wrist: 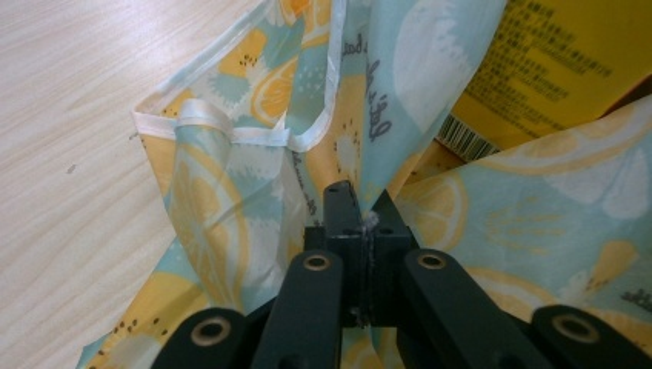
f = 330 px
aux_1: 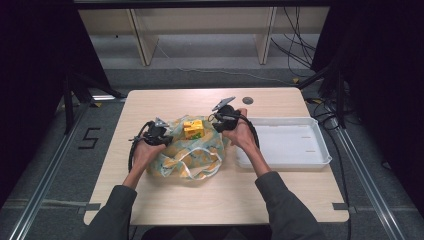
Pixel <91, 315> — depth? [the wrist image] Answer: 13.4 cm
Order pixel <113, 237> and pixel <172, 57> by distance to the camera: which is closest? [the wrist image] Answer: pixel <113, 237>
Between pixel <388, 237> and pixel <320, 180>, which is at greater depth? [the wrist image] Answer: pixel <320, 180>
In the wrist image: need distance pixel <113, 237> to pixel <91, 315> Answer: 3.3 cm
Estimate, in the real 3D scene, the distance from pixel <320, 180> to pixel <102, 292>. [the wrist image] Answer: 10.2 cm
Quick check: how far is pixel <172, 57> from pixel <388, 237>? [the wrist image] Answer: 17.6 cm
